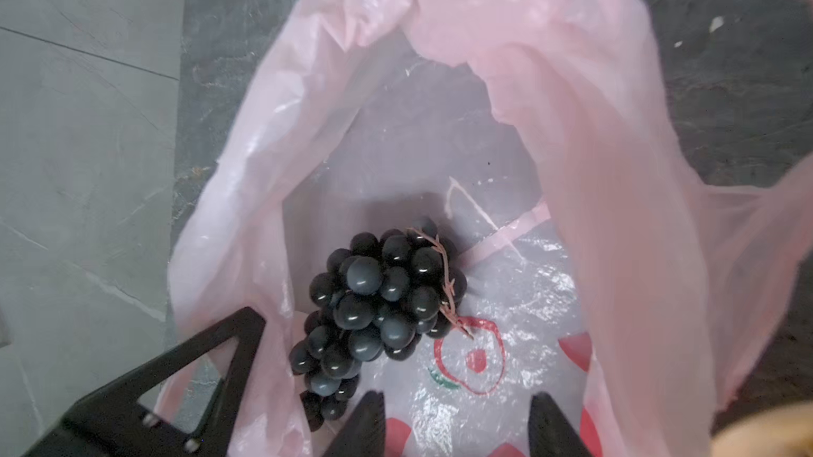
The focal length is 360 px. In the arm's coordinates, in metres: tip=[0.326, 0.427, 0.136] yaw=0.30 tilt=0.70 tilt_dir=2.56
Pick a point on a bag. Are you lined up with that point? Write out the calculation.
Bag: pixel (375, 137)
Going straight down, the gripper lands at: (553, 312)
Error right in the image ≈ -0.126 m
Error up in the image ≈ 0.106 m
Image right, in the arm's axes = (cos(yaw), sin(yaw)) = (cos(0.30), sin(0.30)) = (0.955, 0.296)
Image up, in the arm's axes = (-sin(yaw), cos(yaw)) = (-0.296, 0.955)
Move = error right × image right + error up × image up = -0.126 × (0.955, 0.296) + 0.106 × (-0.296, 0.955) = (-0.152, 0.064) m
Target = tip + move = (0.326, 0.427) + (-0.152, 0.064) = (0.174, 0.491) m
Distance to move = √((-0.152)² + 0.064²) = 0.165 m
Lined up (within 0.02 m)? 0.165 ≥ 0.02, so no
